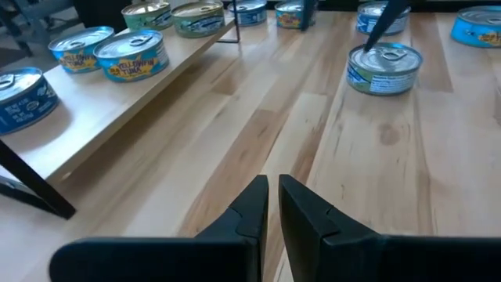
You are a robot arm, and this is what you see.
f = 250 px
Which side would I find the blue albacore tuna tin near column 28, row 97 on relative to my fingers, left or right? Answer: left
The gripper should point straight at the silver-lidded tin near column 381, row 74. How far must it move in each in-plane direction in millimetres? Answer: 141 to the right / 31 up
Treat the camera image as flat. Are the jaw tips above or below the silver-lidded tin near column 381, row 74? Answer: below
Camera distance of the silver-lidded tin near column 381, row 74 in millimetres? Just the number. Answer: 296
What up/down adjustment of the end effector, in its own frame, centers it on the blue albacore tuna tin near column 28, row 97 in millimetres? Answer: 12 up
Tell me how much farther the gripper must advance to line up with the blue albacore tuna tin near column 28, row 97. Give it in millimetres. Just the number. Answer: 158
